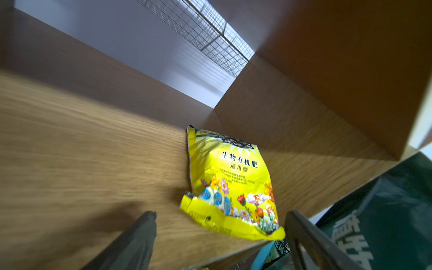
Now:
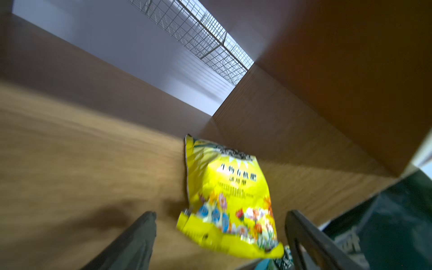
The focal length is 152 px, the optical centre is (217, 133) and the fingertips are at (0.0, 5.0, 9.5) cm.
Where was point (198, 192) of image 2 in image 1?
[200, 177]
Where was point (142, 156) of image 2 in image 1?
[145, 145]
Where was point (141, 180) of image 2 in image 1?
[145, 167]
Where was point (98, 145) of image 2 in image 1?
[103, 133]
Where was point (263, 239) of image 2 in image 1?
[264, 222]
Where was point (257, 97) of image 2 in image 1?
[258, 87]
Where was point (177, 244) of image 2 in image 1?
[181, 225]
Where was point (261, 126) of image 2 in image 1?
[262, 116]
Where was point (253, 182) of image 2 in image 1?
[254, 169]
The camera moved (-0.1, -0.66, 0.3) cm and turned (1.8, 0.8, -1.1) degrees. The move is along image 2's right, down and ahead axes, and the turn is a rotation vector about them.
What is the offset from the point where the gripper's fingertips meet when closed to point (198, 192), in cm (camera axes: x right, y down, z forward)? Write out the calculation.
Same point in image 1: (200, 177)
Lens distortion: small
Corrected for the turn = (200, 177) rotated by (-1.8, -0.8, 1.1) degrees = (197, 182)
Disparity in y = 182 − 192 = -10 px
Pixels from centre = 182 − 133 = 49 px
Depth = (focal length × move down − pixels from centre × move ahead) ÷ disparity = (152 × (-0.66) − 49 × 0.3) ÷ (-10) = (-100.32 − 14.7) ÷ (-10) = -115.02 ÷ (-10) = 11.5 cm
Right of the camera ≈ -1.4 cm
Down from the camera ≈ 4.2 cm
Offset = (right, down, depth) − fingertips = (-1.4, 4.2, 11.5) − (0.0, 5.0, 9.5) = (-1.4, -0.8, 2.0) cm
Would closing now pinch that exact spot? no
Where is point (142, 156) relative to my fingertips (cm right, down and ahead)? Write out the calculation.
Same point in image 1: (145, 145)
Lens distortion: small
Corrected for the turn = (145, 145) rotated by (-1.8, -0.8, 1.1) degrees = (142, 148)
Disparity in y = 148 − 156 = -8 px, too small to triangulate
Depth ≈ 14.9 cm
Right of the camera = (x − centre x) × depth ÷ focal length = (142 − 217) × 14.9 ÷ 152 = -7.4 cm
Down from the camera = (y − centre y) × depth ÷ focal length = (156 − 133) × 14.9 ÷ 152 = 2.3 cm
Offset = (right, down, depth) − fingertips = (-7.4, 2.3, 14.9) − (0.0, 5.0, 9.5) = (-7.4, -2.7, 5.4) cm
Would closing now pinch that exact spot? no
